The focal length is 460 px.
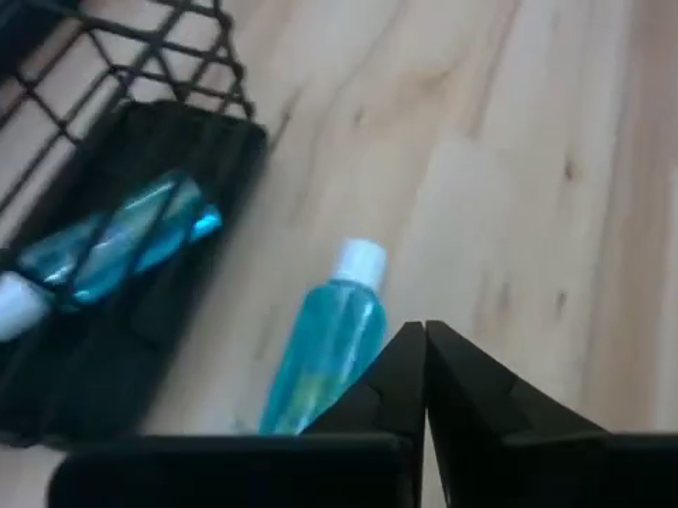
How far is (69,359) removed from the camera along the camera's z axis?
0.19m

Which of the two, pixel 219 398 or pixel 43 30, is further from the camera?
pixel 43 30

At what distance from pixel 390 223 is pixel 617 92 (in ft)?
0.53

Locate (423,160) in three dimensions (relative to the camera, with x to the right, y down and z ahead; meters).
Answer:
(0.044, -0.049, 0.236)

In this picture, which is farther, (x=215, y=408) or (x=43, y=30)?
(x=43, y=30)

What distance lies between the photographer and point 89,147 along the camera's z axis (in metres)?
0.23

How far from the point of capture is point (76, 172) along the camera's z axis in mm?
223

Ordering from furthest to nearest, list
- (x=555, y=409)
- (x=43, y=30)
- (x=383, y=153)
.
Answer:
(x=43, y=30), (x=383, y=153), (x=555, y=409)

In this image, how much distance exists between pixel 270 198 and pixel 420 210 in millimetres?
73

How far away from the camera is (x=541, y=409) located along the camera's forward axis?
0.202 ft

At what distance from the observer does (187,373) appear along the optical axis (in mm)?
194

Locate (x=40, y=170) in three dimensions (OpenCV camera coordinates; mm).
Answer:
(-145, -41, 238)

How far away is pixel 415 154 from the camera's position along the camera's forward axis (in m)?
0.24

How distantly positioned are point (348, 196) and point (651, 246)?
15.2 centimetres

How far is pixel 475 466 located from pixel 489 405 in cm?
1.0

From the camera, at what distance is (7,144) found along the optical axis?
9.68 inches

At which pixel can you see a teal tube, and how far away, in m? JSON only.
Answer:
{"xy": [116, 254], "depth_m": 0.184}

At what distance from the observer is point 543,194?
0.738 feet
